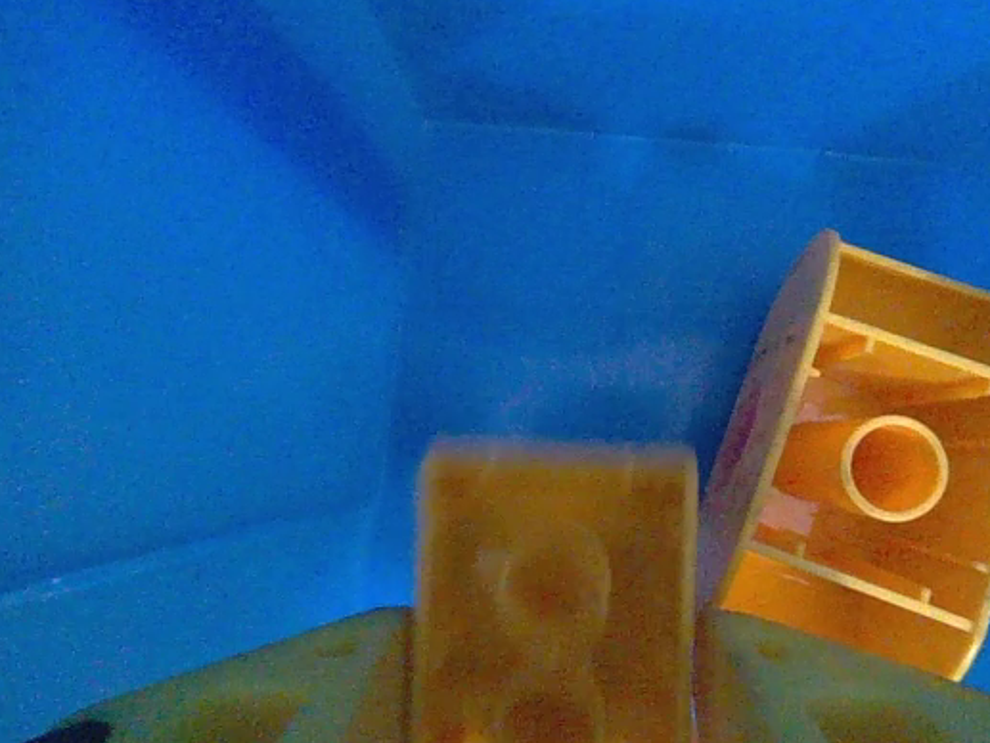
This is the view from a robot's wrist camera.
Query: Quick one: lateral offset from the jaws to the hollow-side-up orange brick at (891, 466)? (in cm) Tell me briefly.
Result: Probably 4.6 cm right.
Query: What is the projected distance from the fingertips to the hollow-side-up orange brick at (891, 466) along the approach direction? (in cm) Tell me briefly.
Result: Approximately 1.9 cm.
